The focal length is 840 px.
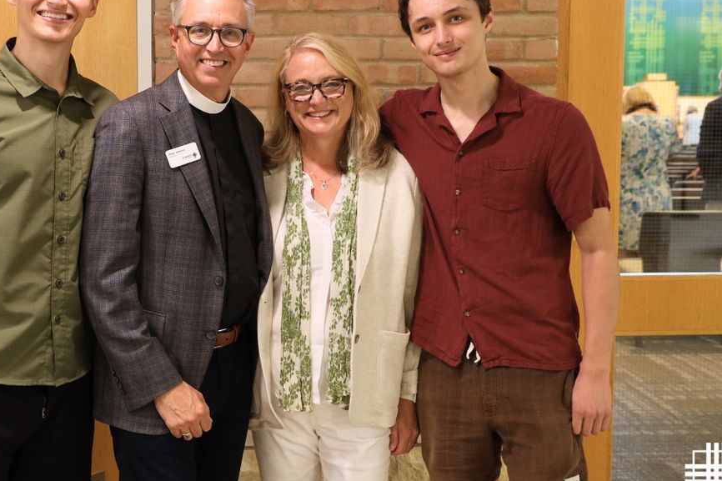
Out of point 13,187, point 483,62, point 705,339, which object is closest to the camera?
point 13,187

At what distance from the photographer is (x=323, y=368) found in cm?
212

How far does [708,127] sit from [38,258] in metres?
2.44

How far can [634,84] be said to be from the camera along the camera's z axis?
10.2 feet

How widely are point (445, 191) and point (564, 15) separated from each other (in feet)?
4.04

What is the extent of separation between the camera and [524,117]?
2.13m

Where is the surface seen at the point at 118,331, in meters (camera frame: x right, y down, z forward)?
(-0.54, 0.20, 1.85)

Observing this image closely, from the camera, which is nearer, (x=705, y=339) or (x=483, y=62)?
(x=483, y=62)

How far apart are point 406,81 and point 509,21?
0.41 m

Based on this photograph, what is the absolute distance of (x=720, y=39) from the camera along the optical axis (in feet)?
10.4

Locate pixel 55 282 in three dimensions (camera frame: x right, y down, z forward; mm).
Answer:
(-702, 96, 1893)

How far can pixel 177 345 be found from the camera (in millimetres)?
1941

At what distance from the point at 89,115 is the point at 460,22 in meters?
0.94

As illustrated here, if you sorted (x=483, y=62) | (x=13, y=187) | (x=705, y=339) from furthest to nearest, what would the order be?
1. (x=705, y=339)
2. (x=483, y=62)
3. (x=13, y=187)

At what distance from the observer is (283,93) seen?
2185mm

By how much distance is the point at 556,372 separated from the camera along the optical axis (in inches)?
85.1

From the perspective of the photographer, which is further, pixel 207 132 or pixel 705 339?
pixel 705 339

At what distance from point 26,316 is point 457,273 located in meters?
1.04

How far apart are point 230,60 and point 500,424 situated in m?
1.13

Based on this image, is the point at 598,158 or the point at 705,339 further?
the point at 705,339

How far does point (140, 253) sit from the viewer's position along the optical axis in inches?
75.9

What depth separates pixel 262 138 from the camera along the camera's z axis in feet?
7.32

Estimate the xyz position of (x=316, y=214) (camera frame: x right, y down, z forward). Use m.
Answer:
(-0.11, -0.07, 2.13)
